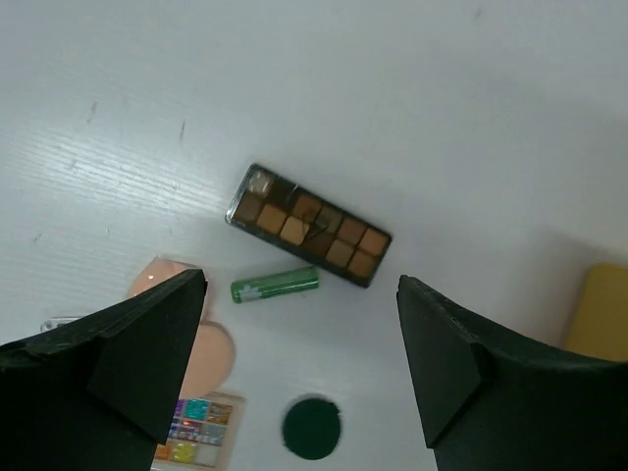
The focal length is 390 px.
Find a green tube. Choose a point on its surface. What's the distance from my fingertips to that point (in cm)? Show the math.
Where the fingertips would meet: pixel (298, 282), depth ≈ 14.9 cm
Green tube: pixel (275, 285), depth ≈ 31.1 cm
Ahead = object depth - fingertip depth = 31.1 - 14.9 = 16.2 cm
Right of the fingertips ≈ -2.5 cm
Down from the fingertips ≈ 2.0 cm
Distance = sqrt(ahead^2 + right^2 + down^2) = sqrt(16.2^2 + (-2.5)^2 + 2.0^2) = 16.5 cm
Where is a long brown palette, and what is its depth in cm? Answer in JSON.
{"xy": [308, 225], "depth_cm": 32.0}
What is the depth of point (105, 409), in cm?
8.2
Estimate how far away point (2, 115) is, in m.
0.28
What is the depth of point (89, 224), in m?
0.29
